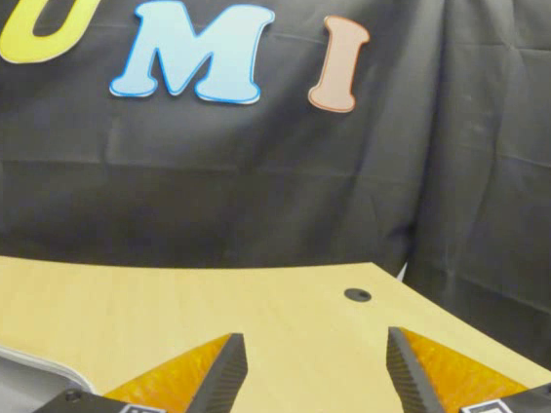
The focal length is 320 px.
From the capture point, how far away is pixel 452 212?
2.606ft

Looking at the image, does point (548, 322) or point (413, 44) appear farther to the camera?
point (413, 44)

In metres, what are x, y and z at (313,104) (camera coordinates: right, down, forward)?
(0.102, -0.329, 0.838)

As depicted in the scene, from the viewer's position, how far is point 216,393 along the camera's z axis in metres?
0.09

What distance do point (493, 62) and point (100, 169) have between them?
1215mm

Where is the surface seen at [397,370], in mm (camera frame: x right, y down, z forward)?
(48, 78, 106)

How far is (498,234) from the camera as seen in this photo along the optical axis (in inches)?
28.84

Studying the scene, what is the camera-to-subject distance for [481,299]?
0.75 metres

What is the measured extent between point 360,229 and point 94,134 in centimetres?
82.7

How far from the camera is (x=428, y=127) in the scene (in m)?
0.84

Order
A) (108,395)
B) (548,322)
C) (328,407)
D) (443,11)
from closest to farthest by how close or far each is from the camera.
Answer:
(108,395) < (328,407) < (548,322) < (443,11)

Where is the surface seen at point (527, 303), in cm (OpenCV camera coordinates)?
(73.1, 33.4, 65.7)

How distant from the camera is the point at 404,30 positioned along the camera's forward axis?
835 millimetres

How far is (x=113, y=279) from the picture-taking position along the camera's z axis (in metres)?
0.53

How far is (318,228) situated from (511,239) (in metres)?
0.59

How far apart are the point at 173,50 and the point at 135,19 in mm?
177

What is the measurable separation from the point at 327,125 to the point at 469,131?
1.413ft

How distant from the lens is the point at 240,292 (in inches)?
22.35

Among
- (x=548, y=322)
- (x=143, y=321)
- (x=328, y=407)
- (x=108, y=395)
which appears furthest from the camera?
(x=548, y=322)

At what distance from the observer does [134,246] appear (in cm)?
75.4

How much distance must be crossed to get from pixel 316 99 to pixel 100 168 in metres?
0.62

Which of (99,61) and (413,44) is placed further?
(413,44)
